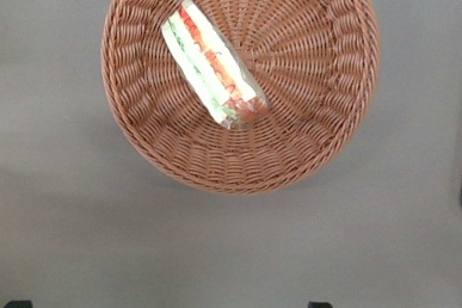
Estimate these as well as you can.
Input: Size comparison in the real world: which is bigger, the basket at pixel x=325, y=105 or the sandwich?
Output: The basket.
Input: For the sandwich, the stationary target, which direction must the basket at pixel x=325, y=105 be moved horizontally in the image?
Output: Left.
